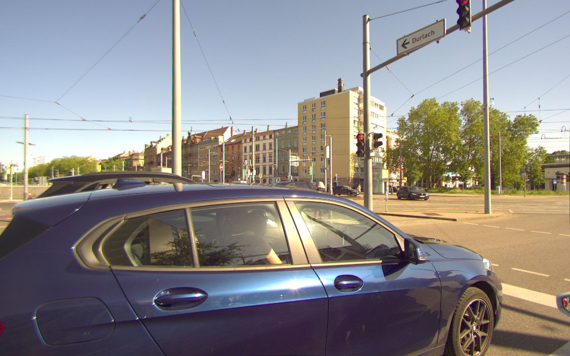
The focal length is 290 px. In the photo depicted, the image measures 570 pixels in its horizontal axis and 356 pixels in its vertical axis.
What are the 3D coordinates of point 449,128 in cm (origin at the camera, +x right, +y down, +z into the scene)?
(3167, -981, 5717)

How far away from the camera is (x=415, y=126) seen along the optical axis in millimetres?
66372

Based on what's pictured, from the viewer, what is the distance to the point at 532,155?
63.2 meters

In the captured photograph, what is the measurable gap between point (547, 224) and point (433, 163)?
56.9 m

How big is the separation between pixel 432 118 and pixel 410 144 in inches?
278

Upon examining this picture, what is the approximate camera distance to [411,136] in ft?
217

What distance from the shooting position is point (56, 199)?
143cm

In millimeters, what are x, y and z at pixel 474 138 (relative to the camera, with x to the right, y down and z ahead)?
(42290, -8930, 65850)

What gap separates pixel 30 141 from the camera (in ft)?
84.1

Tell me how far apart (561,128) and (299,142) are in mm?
58747

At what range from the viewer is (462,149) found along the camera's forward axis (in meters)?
72.5

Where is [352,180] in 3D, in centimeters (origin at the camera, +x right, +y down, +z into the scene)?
(1550, 13, 6938)

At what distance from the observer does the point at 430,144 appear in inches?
2702

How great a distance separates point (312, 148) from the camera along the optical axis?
2946 inches

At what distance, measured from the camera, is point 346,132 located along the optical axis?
224 feet

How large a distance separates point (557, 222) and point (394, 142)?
201 feet

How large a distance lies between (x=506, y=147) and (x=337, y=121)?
3643cm

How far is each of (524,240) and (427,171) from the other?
213 ft

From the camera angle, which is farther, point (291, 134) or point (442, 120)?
point (291, 134)

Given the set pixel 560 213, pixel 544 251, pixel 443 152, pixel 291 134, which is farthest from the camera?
pixel 291 134

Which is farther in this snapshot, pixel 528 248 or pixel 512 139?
pixel 512 139

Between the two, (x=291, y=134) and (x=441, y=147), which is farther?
(x=291, y=134)

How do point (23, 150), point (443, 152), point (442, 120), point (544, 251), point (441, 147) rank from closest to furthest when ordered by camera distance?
1. point (544, 251)
2. point (23, 150)
3. point (442, 120)
4. point (443, 152)
5. point (441, 147)
